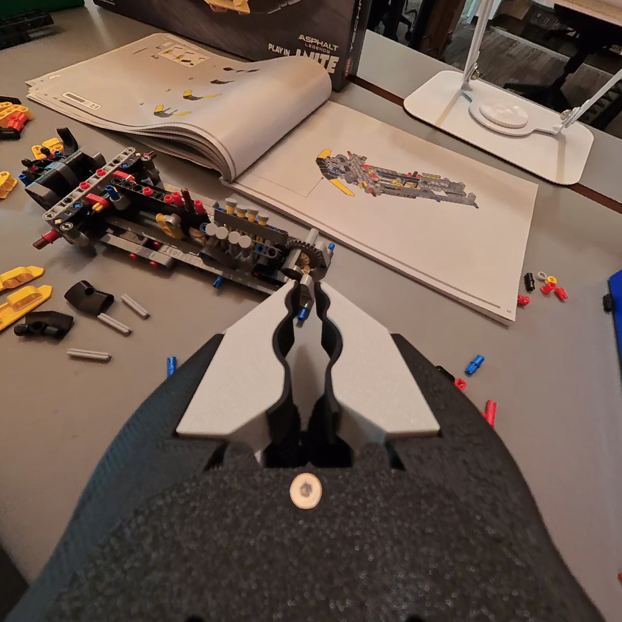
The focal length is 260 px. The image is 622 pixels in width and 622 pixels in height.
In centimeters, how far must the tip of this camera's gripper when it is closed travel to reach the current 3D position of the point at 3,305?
19.2

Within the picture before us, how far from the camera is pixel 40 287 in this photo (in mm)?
174

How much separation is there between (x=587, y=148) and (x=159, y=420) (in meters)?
0.525

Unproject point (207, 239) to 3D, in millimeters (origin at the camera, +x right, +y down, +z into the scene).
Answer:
(-78, -54, 197)

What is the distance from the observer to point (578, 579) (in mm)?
134

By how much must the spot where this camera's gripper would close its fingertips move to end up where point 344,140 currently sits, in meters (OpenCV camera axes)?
(0.037, -0.170, 0.132)

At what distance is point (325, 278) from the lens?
8.04 inches

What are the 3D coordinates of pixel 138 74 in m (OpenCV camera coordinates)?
(-0.201, -0.277, 0.305)

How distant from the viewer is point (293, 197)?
236 mm

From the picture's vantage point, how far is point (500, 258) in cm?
22.9

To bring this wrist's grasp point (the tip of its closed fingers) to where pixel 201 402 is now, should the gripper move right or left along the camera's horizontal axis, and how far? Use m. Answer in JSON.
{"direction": "left", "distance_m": 0.029}

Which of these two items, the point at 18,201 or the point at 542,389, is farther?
the point at 18,201

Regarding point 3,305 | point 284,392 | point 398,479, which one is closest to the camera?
point 398,479

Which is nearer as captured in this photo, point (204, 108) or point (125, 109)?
point (204, 108)

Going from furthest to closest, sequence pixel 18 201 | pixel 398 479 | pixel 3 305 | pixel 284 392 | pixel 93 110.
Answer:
pixel 93 110
pixel 18 201
pixel 3 305
pixel 284 392
pixel 398 479

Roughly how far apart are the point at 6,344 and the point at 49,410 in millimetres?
54

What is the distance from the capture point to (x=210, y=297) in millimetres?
187

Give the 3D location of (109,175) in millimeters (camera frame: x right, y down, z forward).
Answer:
(-150, -101, 195)

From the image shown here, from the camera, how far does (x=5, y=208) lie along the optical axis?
0.664ft

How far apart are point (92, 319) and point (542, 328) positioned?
1.063ft

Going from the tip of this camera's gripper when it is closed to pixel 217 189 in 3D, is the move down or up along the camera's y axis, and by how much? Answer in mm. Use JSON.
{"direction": "up", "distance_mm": 95}

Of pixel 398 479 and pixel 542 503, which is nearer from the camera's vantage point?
pixel 398 479

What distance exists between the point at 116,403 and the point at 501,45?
3.677 meters

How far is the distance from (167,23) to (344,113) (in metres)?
0.284

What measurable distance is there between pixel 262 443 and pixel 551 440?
194mm

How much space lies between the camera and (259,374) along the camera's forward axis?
7.9cm

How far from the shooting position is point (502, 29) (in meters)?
2.481
